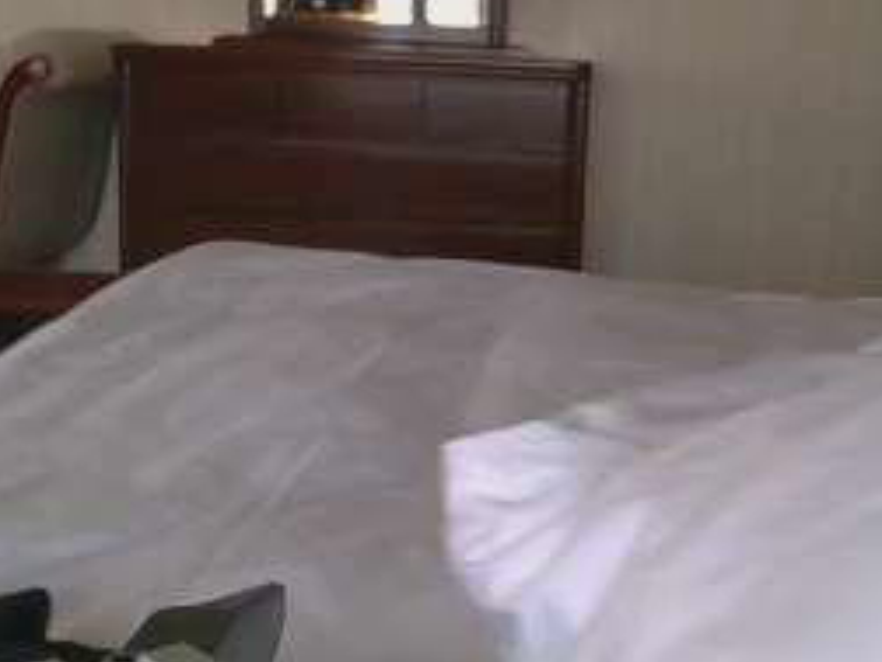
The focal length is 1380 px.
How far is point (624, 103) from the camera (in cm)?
371.0
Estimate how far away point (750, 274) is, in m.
3.775
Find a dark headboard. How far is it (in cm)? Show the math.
Location: (260, 138)
Endpoints: (120, 148), (581, 151)
Size in the image = √((581 - 120)² + (151 - 148)²) = 461 px
Real size ≈ 111.8 cm
Depth = focal length · real size / size in the image = 1380 · 111.8 / 461 = 334.7 cm
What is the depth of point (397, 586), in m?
0.802
